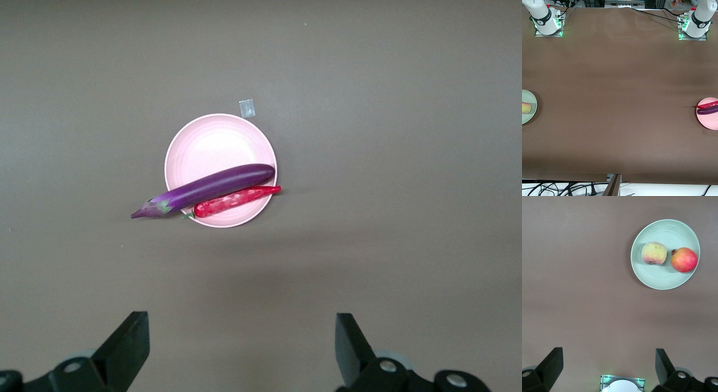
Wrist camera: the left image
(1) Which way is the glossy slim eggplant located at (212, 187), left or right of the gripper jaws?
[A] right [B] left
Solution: B
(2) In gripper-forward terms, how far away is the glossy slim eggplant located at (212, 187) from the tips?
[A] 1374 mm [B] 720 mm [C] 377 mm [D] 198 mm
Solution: C
